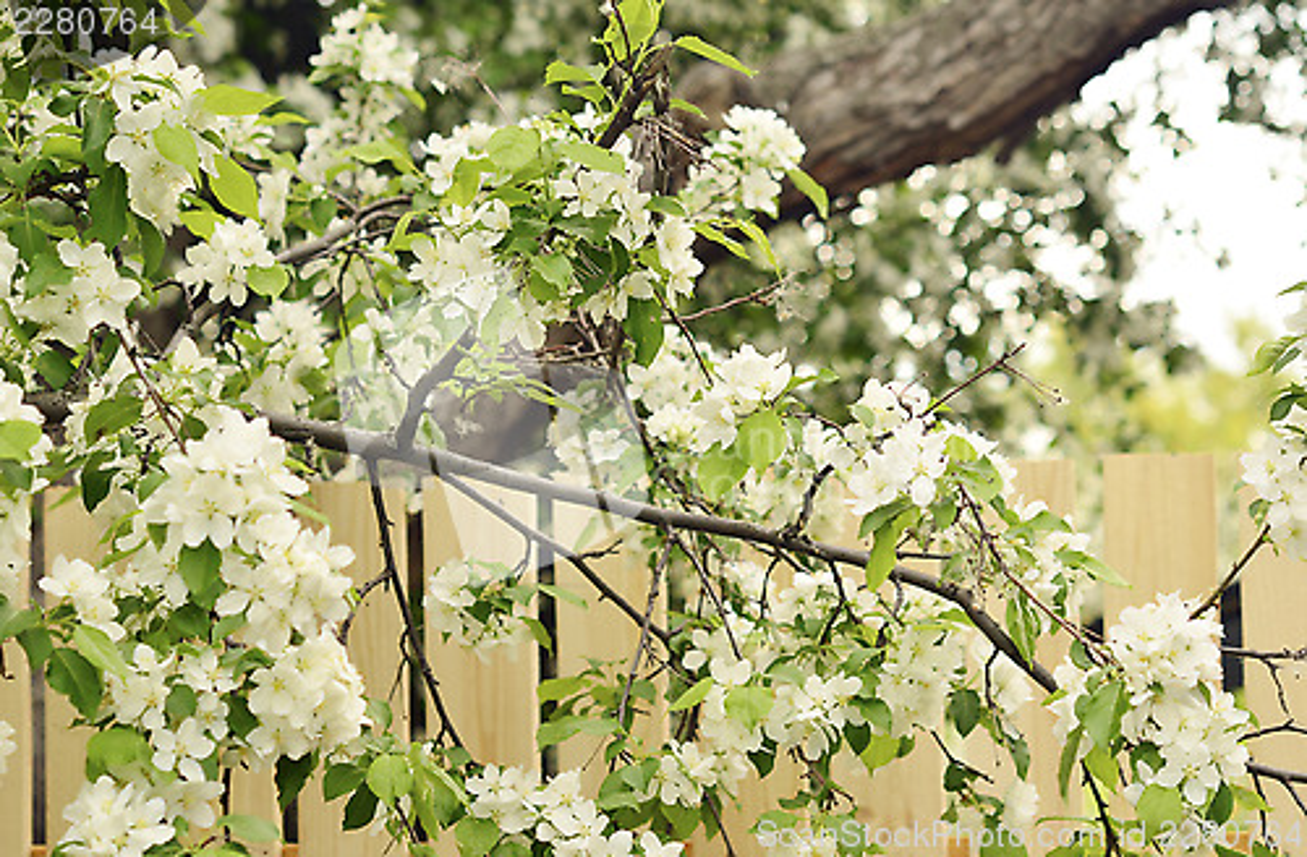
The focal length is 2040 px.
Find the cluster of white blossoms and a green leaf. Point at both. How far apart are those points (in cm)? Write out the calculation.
Cluster of white blossoms: pixel (252, 573), depth: about 121.7 cm
Green leaf: pixel (236, 100), depth: about 126.5 cm
Offset across the image: about 29.0 cm
Depth offset = 126.5 - 121.7 = 4.8 cm
Distance = sqrt(offset across the image^2 + depth offset^2) = sqrt(29.0^2 + 4.8^2) = 29.4 cm
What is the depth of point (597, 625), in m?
1.93
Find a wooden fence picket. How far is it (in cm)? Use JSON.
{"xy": [1049, 649], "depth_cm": 187.5}
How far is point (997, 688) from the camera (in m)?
1.55
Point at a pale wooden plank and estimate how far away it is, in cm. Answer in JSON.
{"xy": [1159, 531], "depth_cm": 189.4}
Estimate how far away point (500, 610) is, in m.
1.60
